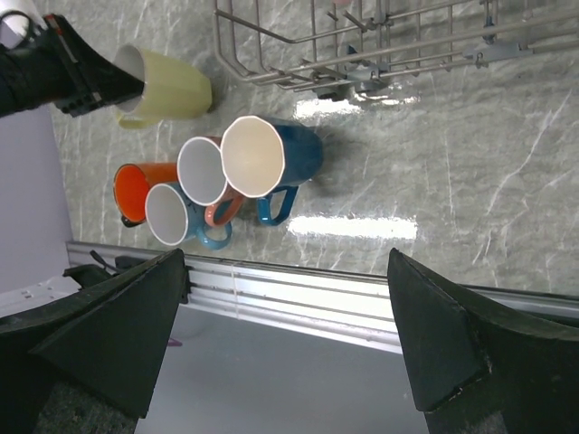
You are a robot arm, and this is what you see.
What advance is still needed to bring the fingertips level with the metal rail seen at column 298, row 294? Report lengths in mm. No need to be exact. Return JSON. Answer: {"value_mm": 156}
